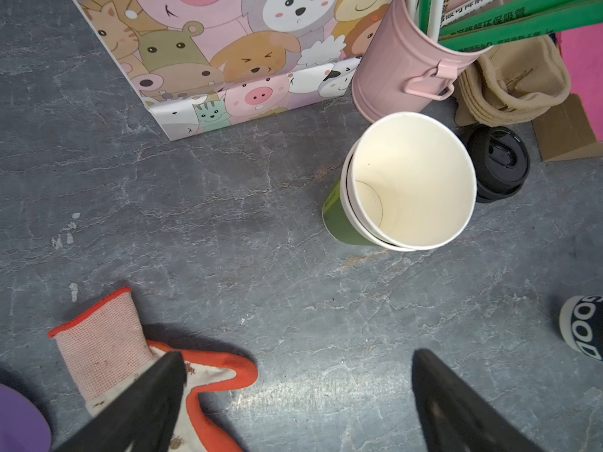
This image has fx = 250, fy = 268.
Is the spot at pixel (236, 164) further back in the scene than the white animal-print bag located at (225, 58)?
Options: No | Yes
Yes
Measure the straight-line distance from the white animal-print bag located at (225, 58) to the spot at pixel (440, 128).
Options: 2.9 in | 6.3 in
6.3 in
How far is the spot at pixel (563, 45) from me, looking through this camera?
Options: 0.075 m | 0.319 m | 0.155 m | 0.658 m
0.319 m
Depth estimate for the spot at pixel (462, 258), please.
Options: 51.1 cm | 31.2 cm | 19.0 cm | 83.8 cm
31.2 cm
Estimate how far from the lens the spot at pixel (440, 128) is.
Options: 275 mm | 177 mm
177 mm
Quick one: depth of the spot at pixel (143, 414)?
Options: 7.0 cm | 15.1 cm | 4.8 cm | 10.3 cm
7.0 cm
